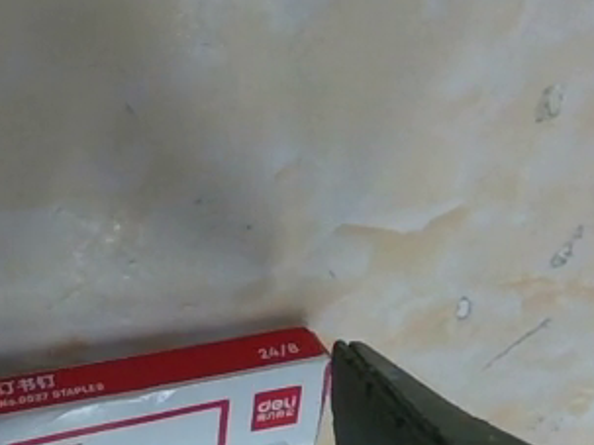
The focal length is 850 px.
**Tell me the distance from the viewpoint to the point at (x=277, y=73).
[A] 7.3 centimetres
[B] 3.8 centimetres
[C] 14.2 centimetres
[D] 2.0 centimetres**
[C] 14.2 centimetres

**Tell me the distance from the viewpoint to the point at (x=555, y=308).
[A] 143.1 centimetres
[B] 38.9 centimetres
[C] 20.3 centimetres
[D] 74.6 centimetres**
[C] 20.3 centimetres

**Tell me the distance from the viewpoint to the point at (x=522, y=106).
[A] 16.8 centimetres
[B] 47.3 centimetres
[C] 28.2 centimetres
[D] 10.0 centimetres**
[A] 16.8 centimetres

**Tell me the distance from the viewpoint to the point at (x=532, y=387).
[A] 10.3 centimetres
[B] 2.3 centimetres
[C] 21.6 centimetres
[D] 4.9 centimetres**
[C] 21.6 centimetres

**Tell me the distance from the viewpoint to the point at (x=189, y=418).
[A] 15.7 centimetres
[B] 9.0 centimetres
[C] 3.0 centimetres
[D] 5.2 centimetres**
[A] 15.7 centimetres

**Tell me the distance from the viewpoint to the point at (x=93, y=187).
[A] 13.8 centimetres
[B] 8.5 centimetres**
[A] 13.8 centimetres

